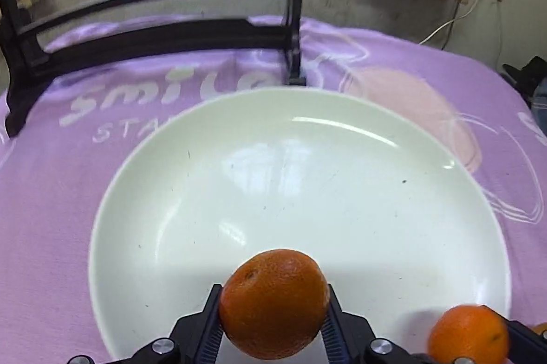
Query: Which way does the white plate at (328, 175) need to move relative to the camera to reach the orange-yellow fruit at (274, 301), farther or closer?
Result: Closer.
Query: Measured from the orange-yellow fruit at (274, 301), is the white plate at (328, 175) up or down in the camera frame?
Result: Up.
Query: Based on the photo, is the orange-yellow fruit at (274, 301) too wide to grip with fingers that open to 78 mm?
Result: No.
